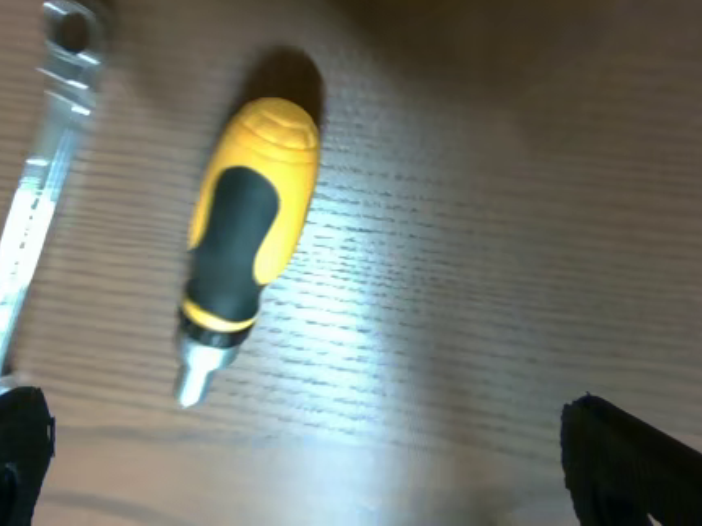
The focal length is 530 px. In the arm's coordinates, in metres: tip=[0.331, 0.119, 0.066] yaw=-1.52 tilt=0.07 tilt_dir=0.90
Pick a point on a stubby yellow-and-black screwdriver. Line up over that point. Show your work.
Stubby yellow-and-black screwdriver: at (246, 218)
Going straight down, the gripper lands at: (318, 238)
Error right in the picture ≈ -0.018 m
Error up in the picture ≈ 0.018 m
Picture right, in the arm's axes = (cos(yaw), sin(yaw)) = (cos(-1.52), sin(-1.52)) = (0.051, -0.999)
Picture up, in the arm's axes = (-sin(yaw), cos(yaw)) = (0.999, 0.051)
Move = error right × picture right + error up × picture up = -0.018 × (0.051, -0.999) + 0.018 × (0.999, 0.051) = (0.017, 0.019) m
Target = tip + move = (0.331, 0.119) + (0.017, 0.019) = (0.348, 0.138) m
Distance to move = √(0.017² + 0.019²) = 0.025 m
Lined up already (within 0.02 m)? 0.025 ≥ 0.02, so no
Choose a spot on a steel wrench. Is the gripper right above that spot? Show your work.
Steel wrench: at (30, 218)
Going straight down, the gripper lands at: (318, 238)
Error right in the picture ≈ -0.093 m
Error up in the picture ≈ 0.006 m
Picture right, in the arm's axes = (cos(yaw), sin(yaw)) = (cos(-1.52), sin(-1.52)) = (0.051, -0.999)
Picture up, in the arm's axes = (-sin(yaw), cos(yaw)) = (0.999, 0.051)
Move = error right × picture right + error up × picture up = -0.093 × (0.051, -0.999) + 0.006 × (0.999, 0.051) = (0.001, 0.093) m
Target = tip + move = (0.331, 0.119) + (0.001, 0.093) = (0.332, 0.212) m
Distance to move = √(0.001² + 0.093²) = 0.093 m
Lined up (within 0.02 m)? 0.093 ≥ 0.02, so no
